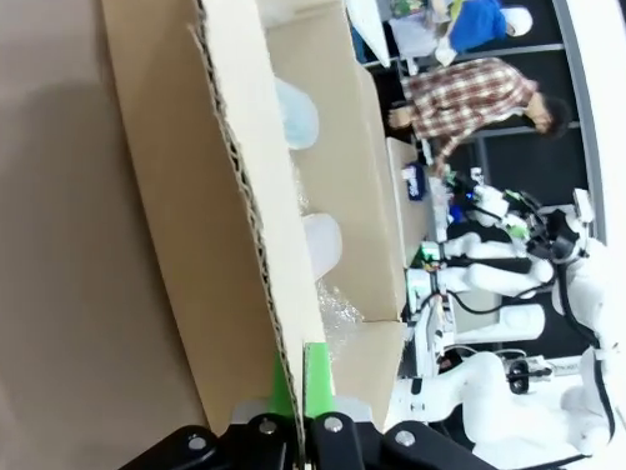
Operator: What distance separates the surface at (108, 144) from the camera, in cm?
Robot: 23.8 cm
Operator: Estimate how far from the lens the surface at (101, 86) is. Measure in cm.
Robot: 23.5 cm
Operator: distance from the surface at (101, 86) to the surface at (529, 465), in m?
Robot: 1.177 m
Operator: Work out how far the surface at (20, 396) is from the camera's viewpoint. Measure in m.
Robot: 0.163 m
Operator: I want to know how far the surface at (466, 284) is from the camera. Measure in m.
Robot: 2.092 m
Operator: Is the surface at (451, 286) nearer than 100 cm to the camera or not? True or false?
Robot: false
